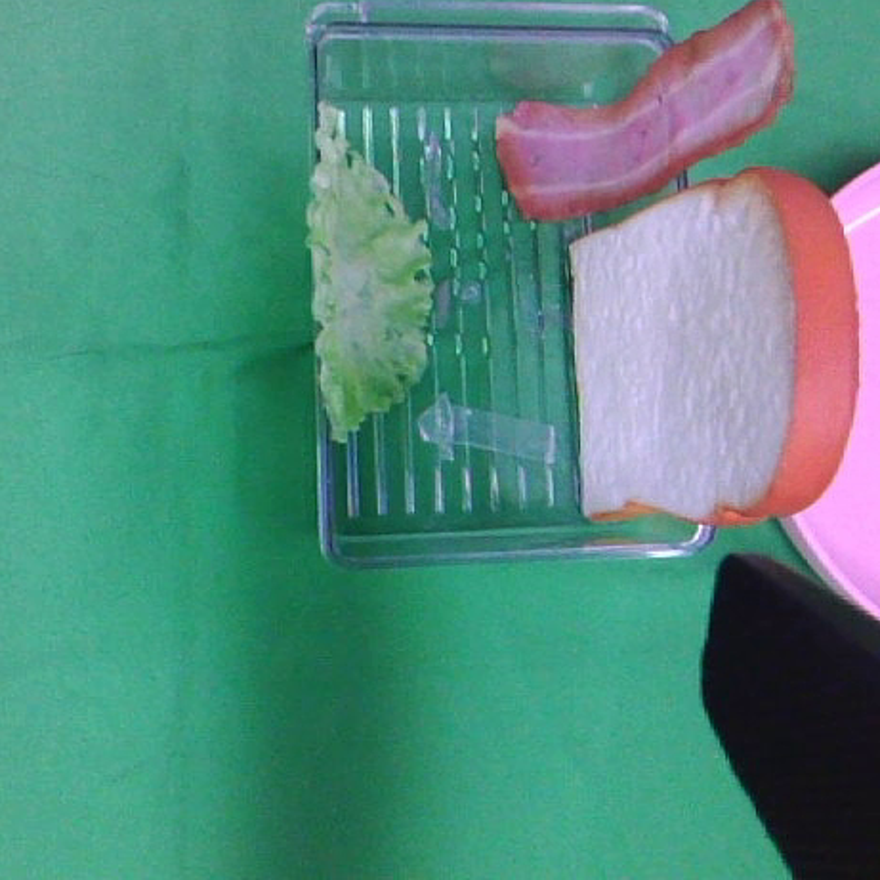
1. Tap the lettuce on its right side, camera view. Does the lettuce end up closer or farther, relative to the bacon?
Farther.
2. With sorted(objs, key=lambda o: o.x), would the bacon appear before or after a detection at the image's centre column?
After.
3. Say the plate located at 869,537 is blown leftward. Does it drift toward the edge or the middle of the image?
The middle.
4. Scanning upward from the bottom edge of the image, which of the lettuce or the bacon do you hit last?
The bacon.
